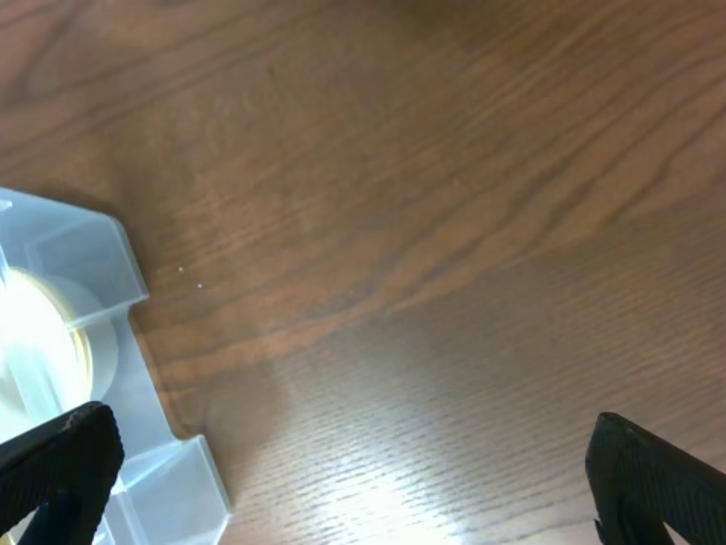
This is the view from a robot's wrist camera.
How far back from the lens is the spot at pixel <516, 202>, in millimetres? 304 mm or so.
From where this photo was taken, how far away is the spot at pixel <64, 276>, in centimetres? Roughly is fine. Somewhere near 30 cm.
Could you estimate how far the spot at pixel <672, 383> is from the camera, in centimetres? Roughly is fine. 30 cm.
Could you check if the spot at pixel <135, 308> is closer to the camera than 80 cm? Yes.
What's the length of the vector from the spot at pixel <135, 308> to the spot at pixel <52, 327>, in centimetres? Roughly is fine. Around 7 cm.
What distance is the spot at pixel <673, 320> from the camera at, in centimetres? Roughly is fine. The spot at pixel <673, 320> sits about 30 cm away.
